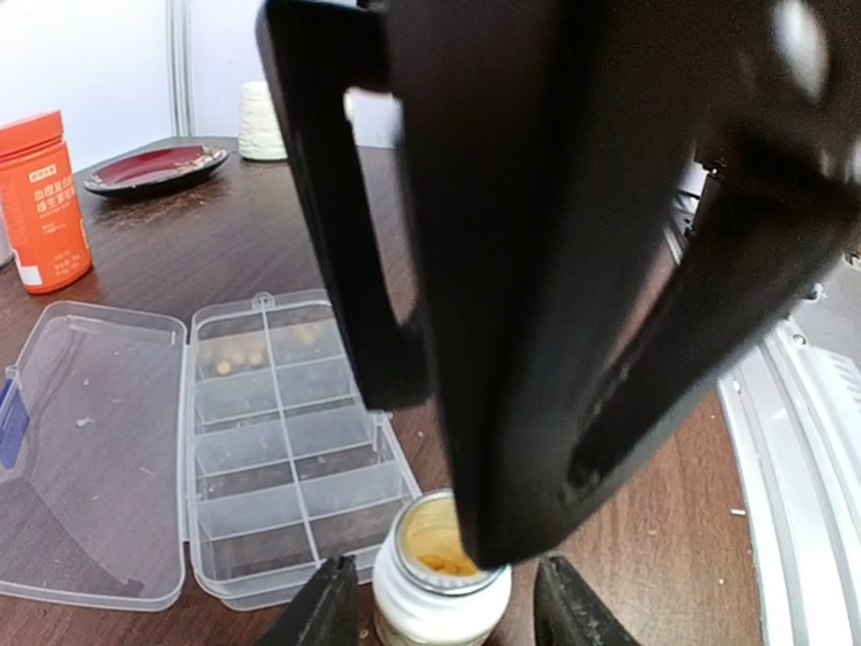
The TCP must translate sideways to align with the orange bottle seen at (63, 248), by 23 centimeters left.
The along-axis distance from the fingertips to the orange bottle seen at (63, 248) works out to 15 centimeters.
